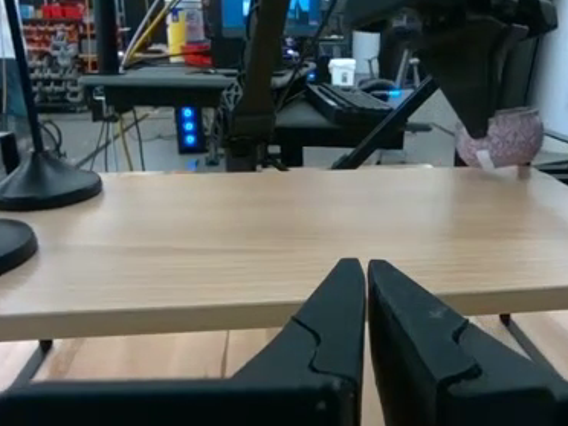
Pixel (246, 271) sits 0.287 meters from the camera.
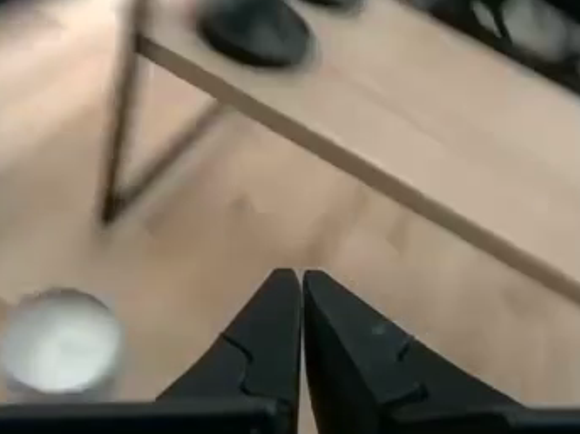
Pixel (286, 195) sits 0.473 meters from the camera.
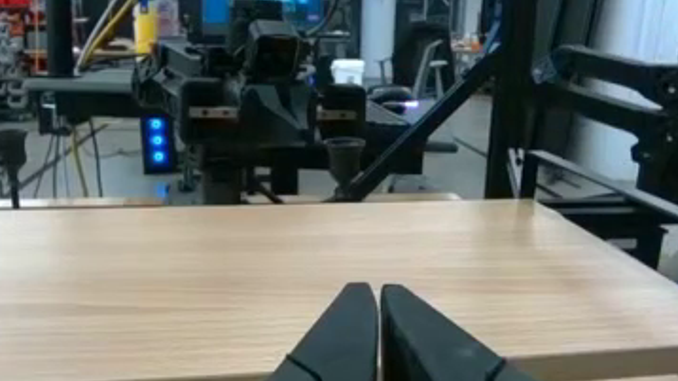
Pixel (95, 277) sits 0.327 meters from the camera.
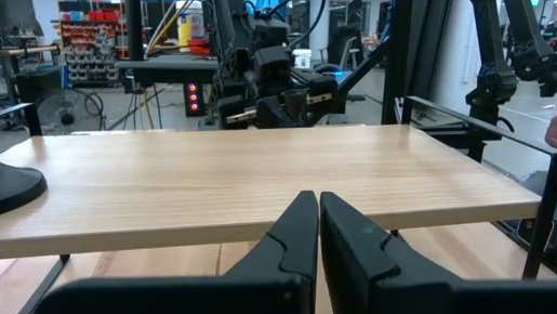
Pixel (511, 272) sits 0.419 meters from the camera.
